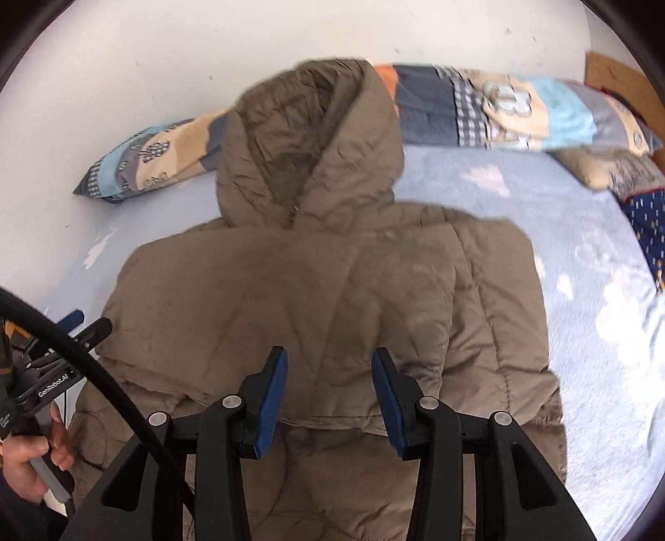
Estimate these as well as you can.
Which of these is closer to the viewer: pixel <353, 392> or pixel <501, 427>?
Of pixel <353, 392> and pixel <501, 427>, the shallower in depth is pixel <501, 427>.
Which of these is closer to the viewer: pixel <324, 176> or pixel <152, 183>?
Of pixel <324, 176> and pixel <152, 183>, the shallower in depth is pixel <324, 176>.
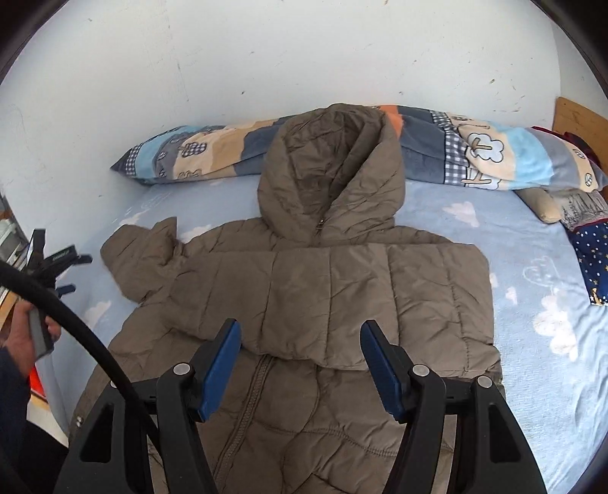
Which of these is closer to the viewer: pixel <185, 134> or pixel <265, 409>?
Of pixel <185, 134> and pixel <265, 409>, the shallower in depth is pixel <265, 409>.
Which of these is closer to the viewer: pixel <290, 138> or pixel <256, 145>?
Of pixel <290, 138> and pixel <256, 145>, the shallower in depth is pixel <290, 138>.
